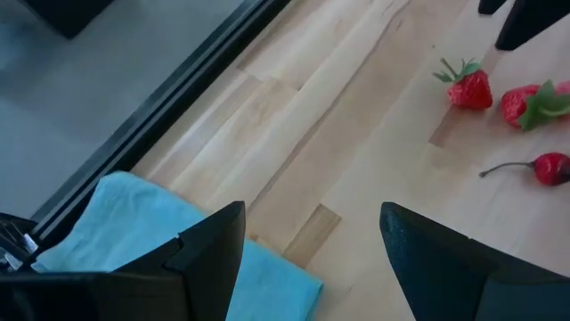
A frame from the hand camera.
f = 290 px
[request] Suppose the lens faces south horizontally: is the strawberry located at (x=535, y=103) more to the west or east of the image centre?
[reply] west
[request] If this photo were flipped vertically, which side would the teal cloth located at (x=135, y=215) be on, left or right?
[reply] left
[request] Suppose the picture is shown in a mirror. Does the strawberry located at (x=535, y=103) then appear on the left?
[reply] yes
